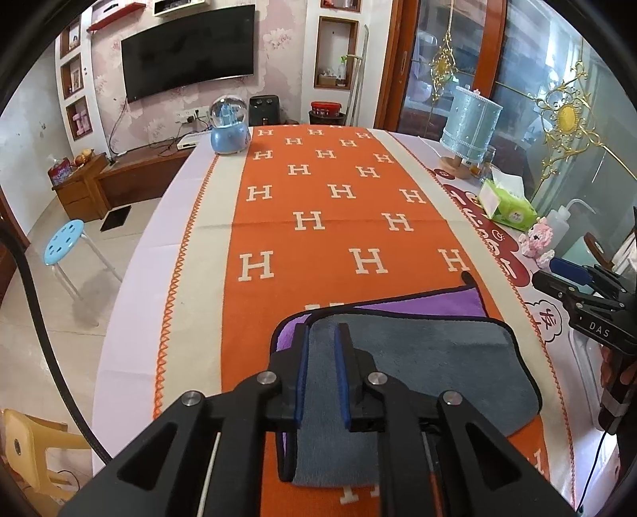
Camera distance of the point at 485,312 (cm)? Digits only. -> 28.0
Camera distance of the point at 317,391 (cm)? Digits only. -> 20.0
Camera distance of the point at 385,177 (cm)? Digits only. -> 49.5
